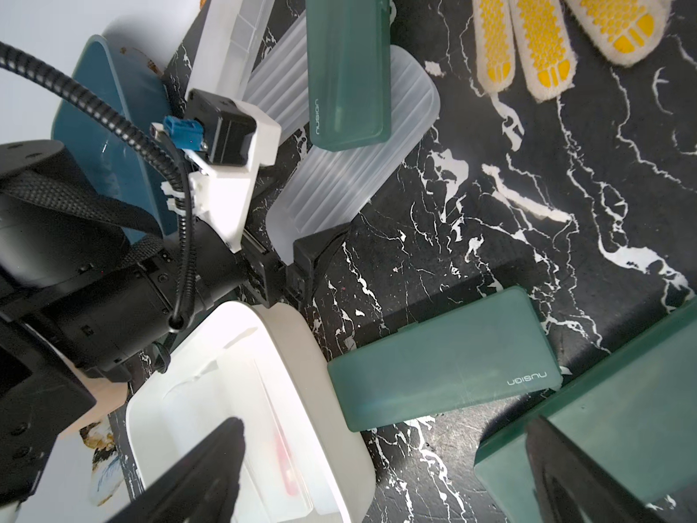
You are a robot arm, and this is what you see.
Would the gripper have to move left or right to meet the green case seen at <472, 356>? Right.
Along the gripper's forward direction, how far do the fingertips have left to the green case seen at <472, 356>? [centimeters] 11 centimeters.
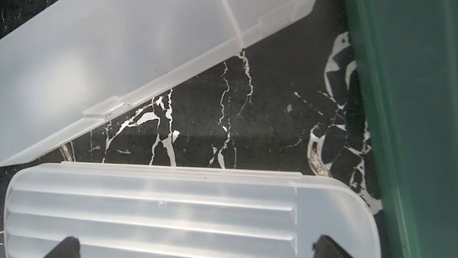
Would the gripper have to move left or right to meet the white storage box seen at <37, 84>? Left.
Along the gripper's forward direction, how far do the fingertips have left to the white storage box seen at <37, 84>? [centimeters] 8 centimeters.
